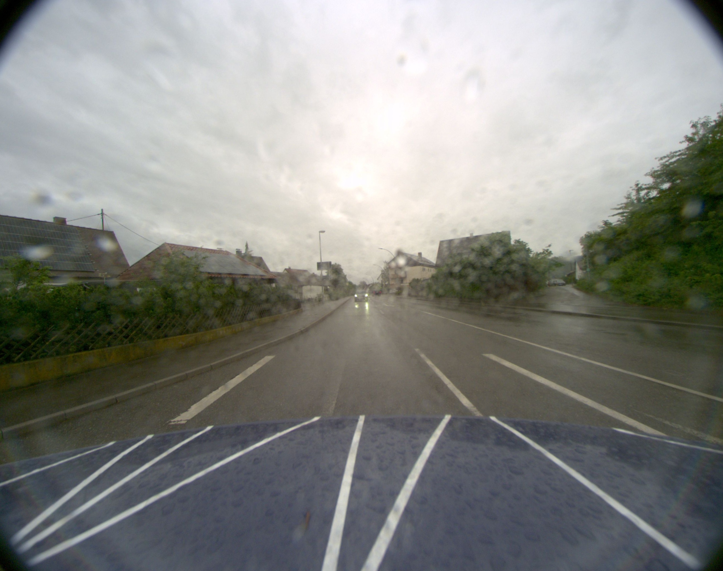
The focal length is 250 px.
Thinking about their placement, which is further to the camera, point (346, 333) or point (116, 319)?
point (346, 333)

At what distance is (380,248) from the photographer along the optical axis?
52723 millimetres

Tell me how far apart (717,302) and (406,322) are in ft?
36.4

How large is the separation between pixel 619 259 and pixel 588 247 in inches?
117

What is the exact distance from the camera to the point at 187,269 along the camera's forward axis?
36.4 ft

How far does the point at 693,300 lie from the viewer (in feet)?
32.3

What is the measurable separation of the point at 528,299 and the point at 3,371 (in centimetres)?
2364

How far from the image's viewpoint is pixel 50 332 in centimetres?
502

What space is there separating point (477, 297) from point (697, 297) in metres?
12.8

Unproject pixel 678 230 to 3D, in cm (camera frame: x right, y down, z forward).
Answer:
(1794, -329, 1442)

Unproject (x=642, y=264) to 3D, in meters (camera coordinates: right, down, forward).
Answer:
(16.23, -1.37, 14.72)

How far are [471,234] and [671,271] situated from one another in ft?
94.8

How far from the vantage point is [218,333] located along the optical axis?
26.2 feet

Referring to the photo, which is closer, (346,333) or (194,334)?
(194,334)

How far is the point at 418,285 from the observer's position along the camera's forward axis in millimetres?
38053

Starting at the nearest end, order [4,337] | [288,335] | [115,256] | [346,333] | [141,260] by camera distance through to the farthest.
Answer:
[4,337] → [288,335] → [346,333] → [141,260] → [115,256]

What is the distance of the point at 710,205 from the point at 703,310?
507 cm

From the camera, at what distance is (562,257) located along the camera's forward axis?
122 feet

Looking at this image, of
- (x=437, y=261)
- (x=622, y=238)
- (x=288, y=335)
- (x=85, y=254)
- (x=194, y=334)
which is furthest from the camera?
(x=437, y=261)

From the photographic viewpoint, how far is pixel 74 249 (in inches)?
844

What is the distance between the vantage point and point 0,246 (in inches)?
709

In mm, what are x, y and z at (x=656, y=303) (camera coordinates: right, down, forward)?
(13093, 674, 11329)

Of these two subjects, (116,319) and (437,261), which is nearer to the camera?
(116,319)
